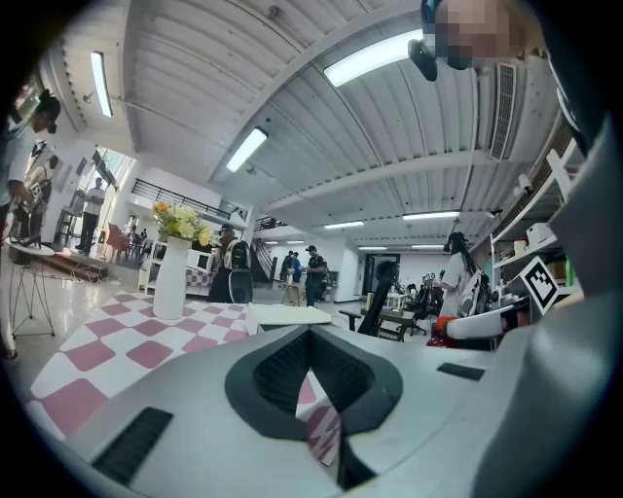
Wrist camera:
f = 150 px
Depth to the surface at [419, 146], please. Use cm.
Approximately 159.0 cm.
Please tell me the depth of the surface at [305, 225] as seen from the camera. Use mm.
It's roughly 4922 mm from the lens.
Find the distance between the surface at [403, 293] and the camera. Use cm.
The depth is 450.8 cm.
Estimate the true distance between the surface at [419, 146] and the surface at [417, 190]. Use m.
Around 1.142 m, point to point.
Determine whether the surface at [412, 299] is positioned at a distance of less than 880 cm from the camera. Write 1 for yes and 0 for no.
1
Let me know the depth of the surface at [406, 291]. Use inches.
The surface at [406, 291] sits about 187.9 in away.
